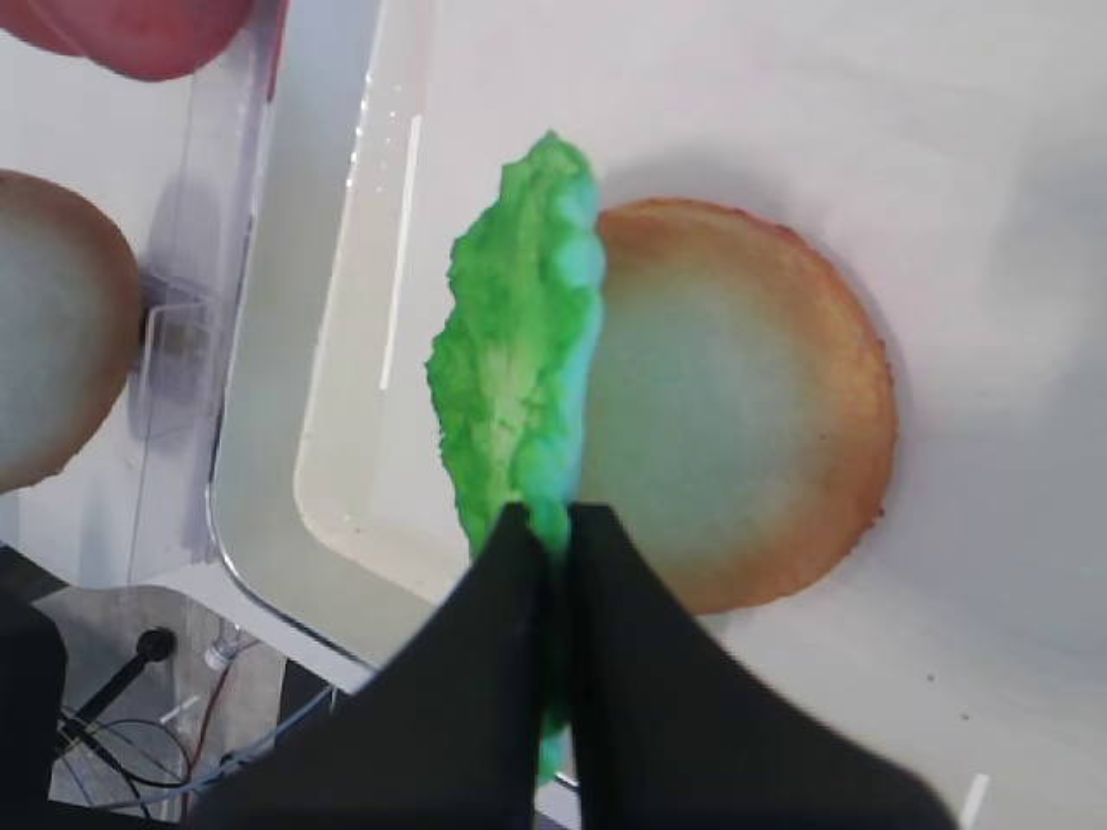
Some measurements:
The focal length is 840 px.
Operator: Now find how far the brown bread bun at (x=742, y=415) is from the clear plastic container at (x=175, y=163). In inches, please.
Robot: 7.7 inches
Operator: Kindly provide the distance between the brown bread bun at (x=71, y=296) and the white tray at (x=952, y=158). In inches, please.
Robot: 9.0 inches
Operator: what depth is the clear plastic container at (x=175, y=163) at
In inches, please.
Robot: 10.4 inches
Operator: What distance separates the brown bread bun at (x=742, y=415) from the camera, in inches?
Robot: 7.1 inches
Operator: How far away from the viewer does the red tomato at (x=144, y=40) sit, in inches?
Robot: 7.8 inches
